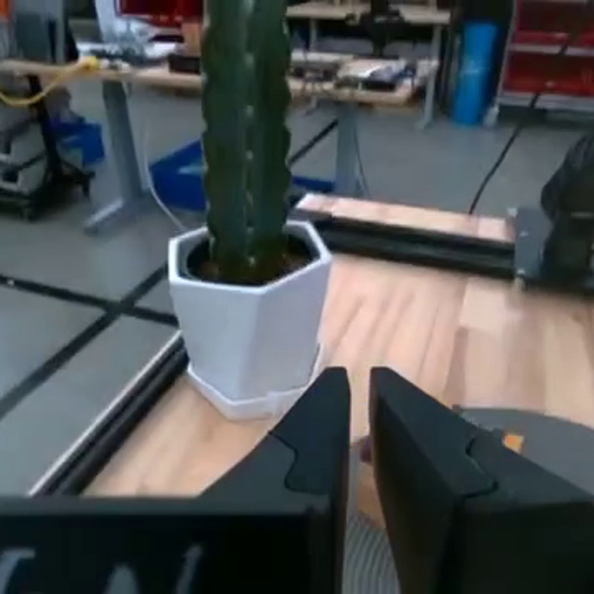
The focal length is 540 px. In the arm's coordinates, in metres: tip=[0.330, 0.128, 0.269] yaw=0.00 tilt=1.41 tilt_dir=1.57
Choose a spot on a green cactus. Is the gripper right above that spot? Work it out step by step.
Green cactus: pixel (246, 47)
Going straight down, the gripper lands: below the picture
Offset right in the picture ≈ -0.051 m
Offset up in the picture ≈ 0.283 m
Picture right, in the arm's axes = (cos(yaw), sin(yaw)) = (cos(0.00), sin(0.00)) = (1.000, 0.000)
Picture up, in the arm's axes = (-sin(yaw), cos(yaw)) = (0.000, 1.000)
Move = offset right * picture right + offset up * picture up = -0.051 * (1.000, 0.000) + 0.283 * (0.000, 1.000) = (-0.051, 0.283) m
New position = tip + move = (0.330, 0.128) + (-0.051, 0.283) = (0.279, 0.411) m
Distance to move = sqrt((-0.051)^2 + 0.283^2) = 0.288 m
Lined up (within 0.02 m)? 0.288 >= 0.02, so no
